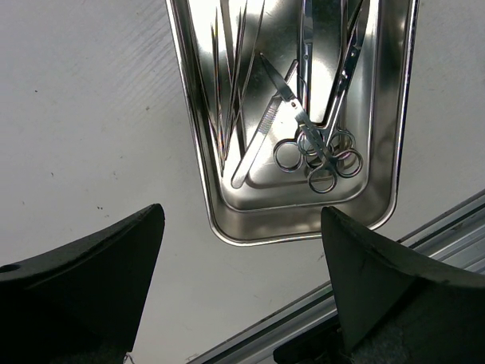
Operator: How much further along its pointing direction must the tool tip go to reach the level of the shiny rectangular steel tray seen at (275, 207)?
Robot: Close to 89 mm.
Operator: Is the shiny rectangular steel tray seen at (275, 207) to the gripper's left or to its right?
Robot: Easy: right.
